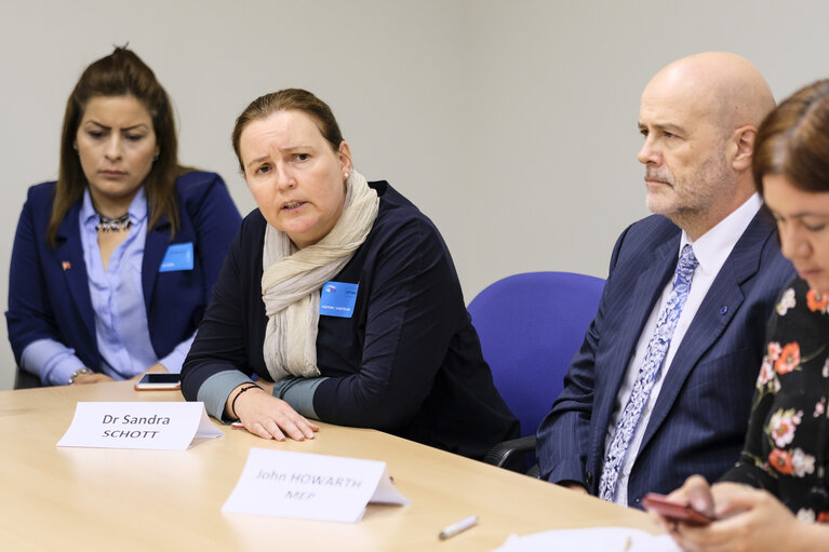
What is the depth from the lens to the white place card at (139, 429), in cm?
292.9
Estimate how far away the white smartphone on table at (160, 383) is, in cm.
338.1
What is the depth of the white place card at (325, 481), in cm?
258.0
